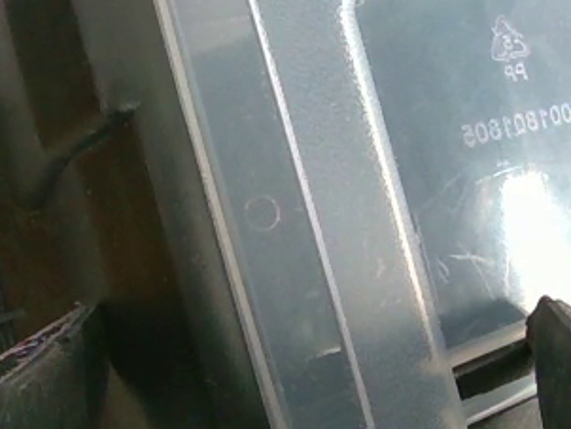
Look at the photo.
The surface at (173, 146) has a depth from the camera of 12.9 centimeters.
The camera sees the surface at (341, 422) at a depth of 13.2 centimeters.
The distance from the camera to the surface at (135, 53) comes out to 13.0 centimeters.
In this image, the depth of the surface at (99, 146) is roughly 14.1 centimeters.
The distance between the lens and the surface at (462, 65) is 15.4 centimeters.
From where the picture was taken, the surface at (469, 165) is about 15.2 centimeters away.
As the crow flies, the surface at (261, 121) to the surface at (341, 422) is 5.6 centimeters.
